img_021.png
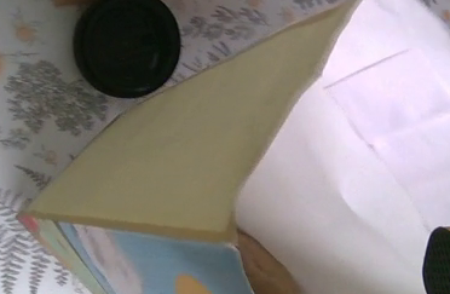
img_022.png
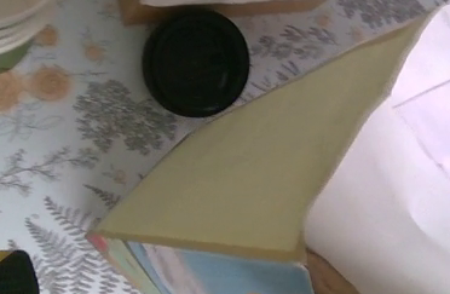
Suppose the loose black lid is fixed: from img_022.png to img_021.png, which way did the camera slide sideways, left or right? right
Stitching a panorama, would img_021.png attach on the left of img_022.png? no
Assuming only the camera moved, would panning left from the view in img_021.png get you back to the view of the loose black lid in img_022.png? yes
